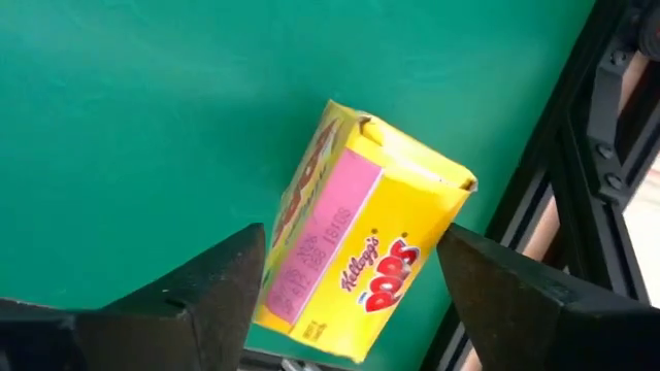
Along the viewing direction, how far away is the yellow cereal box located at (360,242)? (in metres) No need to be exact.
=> 0.10 metres
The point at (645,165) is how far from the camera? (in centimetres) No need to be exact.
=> 20 centimetres
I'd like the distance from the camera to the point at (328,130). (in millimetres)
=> 132 millimetres
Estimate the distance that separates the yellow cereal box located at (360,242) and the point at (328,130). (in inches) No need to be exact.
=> 2 inches
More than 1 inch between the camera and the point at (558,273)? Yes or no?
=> yes
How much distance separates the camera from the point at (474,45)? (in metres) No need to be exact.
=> 0.20 metres
